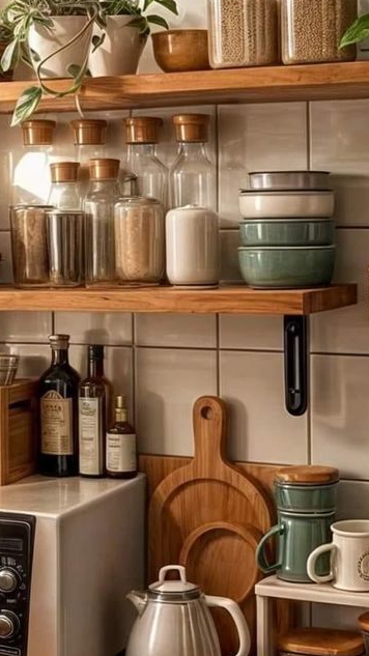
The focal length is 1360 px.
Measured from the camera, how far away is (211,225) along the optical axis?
6.77ft

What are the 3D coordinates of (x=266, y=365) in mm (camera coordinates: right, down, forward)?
(133, 60, 2206)

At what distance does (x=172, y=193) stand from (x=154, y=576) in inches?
25.0

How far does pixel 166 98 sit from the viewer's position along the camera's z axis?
2.09 m

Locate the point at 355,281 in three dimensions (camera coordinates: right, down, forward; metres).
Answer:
(0.27, -0.07, 2.14)

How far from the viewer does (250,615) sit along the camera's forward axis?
2.22m

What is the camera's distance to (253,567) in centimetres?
221

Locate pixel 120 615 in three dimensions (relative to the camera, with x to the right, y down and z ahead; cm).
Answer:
(-10, 45, 217)

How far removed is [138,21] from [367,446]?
0.75 m

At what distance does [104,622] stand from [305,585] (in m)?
0.31

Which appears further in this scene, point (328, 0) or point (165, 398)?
point (165, 398)

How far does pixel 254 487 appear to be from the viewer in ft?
7.21

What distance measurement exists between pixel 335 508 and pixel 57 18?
0.87m

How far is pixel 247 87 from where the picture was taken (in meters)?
1.92

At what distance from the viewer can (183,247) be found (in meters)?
2.05

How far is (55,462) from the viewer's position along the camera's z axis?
224 centimetres

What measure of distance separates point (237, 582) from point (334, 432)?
11.5 inches

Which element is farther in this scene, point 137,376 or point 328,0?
point 137,376

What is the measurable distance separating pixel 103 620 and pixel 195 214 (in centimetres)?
64

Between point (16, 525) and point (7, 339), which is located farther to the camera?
point (7, 339)

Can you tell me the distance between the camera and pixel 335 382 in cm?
217
